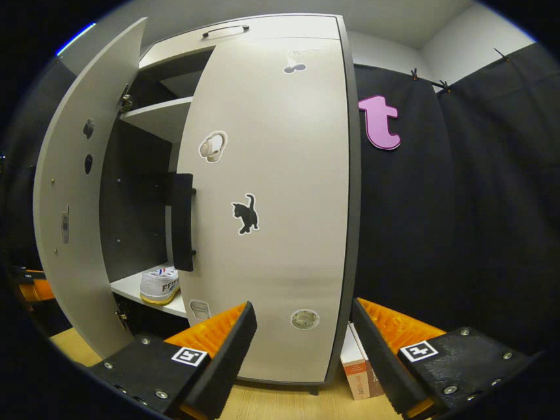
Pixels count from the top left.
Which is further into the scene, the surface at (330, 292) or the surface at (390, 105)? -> The surface at (390, 105).
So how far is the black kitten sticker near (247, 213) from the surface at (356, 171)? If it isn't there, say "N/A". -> Roughly 15.7 centimeters.
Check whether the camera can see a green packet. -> No.
